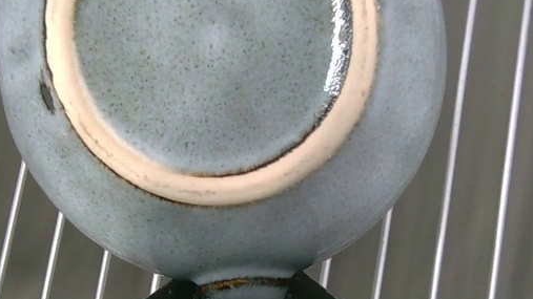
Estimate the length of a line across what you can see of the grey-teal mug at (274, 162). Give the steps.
Real size ≈ 8.8 cm
Edge pixels: (26, 162), (419, 162)
Size in the image = 419 − 26 = 393 px
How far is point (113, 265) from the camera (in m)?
0.219
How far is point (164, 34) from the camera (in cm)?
8.2
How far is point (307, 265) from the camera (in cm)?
9.7
